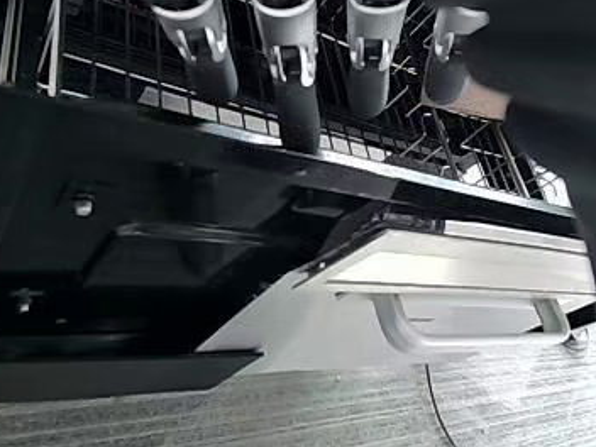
Of the spot at pixel (229, 446) and the spot at pixel (300, 160), the more distant from the viewpoint is the spot at pixel (229, 446).
Looking at the spot at pixel (363, 390) and the spot at pixel (49, 446), the one further back is the spot at pixel (363, 390).
The spot at pixel (26, 205) is at a depth of 18.4 centimeters.
The z-distance from the camera to the spot at pixel (469, 441) is 90.4 centimeters.
The camera sees the spot at pixel (156, 427) at a depth of 66.0 centimeters.
